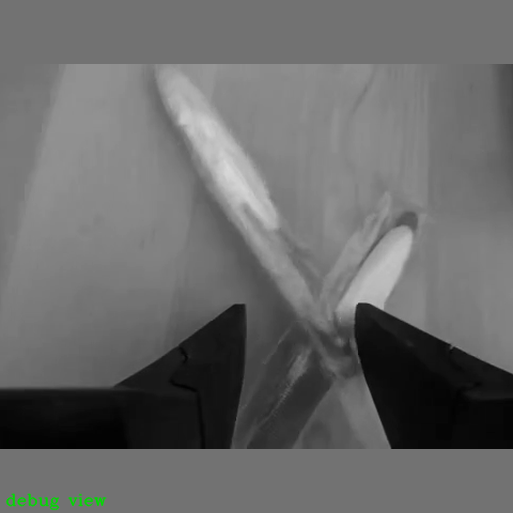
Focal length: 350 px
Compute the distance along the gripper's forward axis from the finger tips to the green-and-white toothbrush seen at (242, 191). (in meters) ~0.01 meters
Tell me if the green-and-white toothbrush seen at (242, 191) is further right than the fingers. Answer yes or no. No
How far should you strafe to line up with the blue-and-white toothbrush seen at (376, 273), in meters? 0.03 meters to the right
